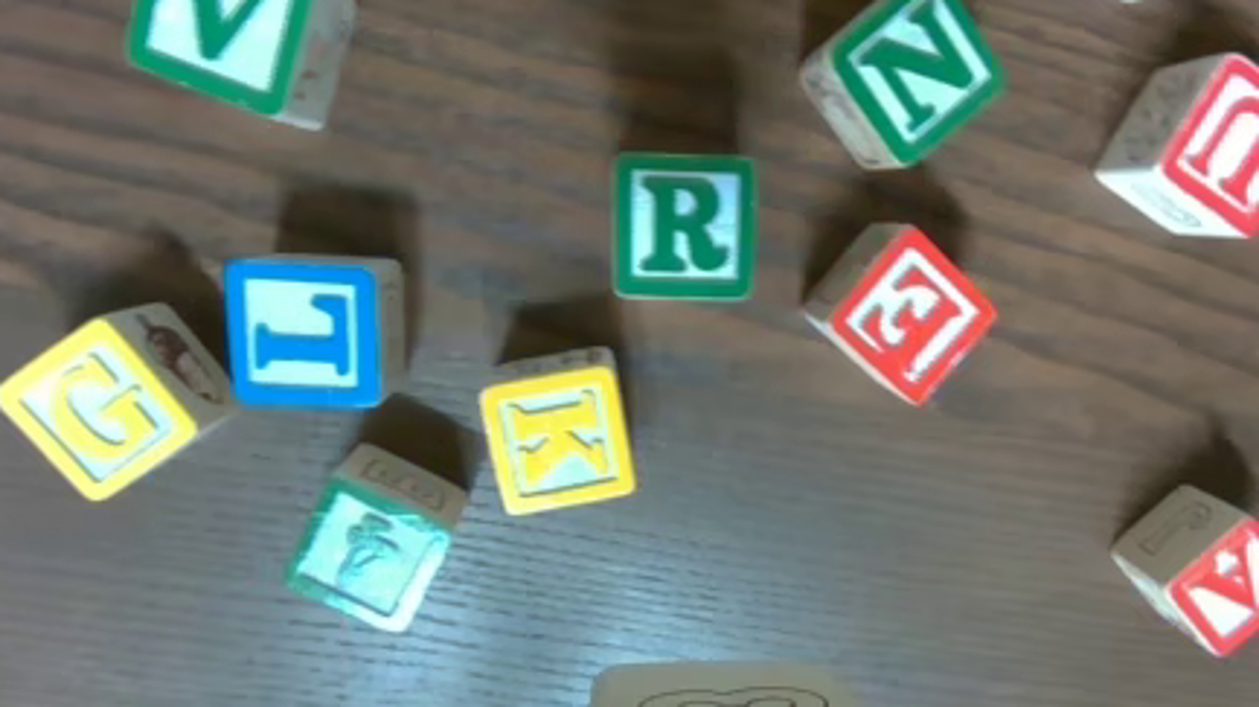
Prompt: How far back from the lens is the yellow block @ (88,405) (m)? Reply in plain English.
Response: The depth of the yellow block @ (88,405) is 0.197 m.

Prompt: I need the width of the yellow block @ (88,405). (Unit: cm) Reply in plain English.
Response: To fit around the yellow block @ (88,405), the fingers should spread 3.0 cm.

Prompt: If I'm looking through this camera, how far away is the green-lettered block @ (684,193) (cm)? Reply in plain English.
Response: The camera is separated from the green-lettered block @ (684,193) by 19.9 cm.

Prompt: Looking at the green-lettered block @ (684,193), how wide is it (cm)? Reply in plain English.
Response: The width of the green-lettered block @ (684,193) is 3.0 cm.

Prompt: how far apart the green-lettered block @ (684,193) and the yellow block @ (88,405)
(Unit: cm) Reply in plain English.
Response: The distance of the green-lettered block @ (684,193) from the yellow block @ (88,405) is about 13.3 cm.

